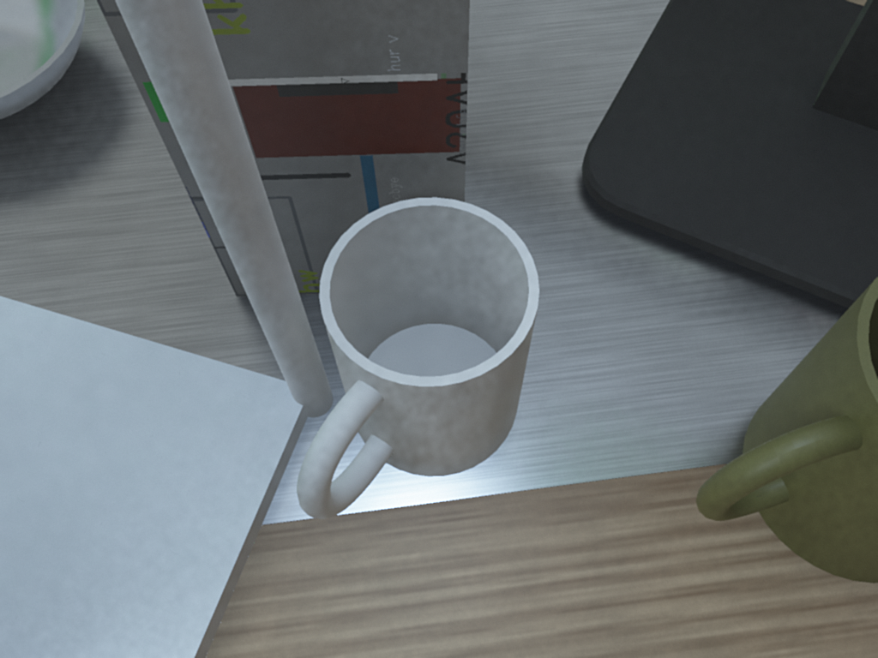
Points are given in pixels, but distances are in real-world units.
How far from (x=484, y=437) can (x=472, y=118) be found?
0.17 metres

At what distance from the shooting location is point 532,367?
31.4 cm

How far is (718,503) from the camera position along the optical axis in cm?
23.1

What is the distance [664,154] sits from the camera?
350mm

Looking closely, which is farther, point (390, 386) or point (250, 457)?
point (250, 457)

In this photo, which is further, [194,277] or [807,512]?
[194,277]

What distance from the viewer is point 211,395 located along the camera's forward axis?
0.975 feet

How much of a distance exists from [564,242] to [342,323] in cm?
12.2

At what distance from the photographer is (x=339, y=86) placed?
0.23 metres

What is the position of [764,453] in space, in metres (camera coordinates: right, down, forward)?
(0.088, 0.034, 0.216)

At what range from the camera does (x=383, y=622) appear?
0.886ft

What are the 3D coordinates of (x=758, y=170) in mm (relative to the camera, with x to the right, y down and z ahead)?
(139, -69, 345)

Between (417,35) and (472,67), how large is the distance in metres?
0.19

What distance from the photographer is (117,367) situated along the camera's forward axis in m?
0.30

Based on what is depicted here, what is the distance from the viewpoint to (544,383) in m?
0.31

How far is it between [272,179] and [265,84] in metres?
0.04

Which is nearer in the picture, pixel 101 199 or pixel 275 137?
pixel 275 137
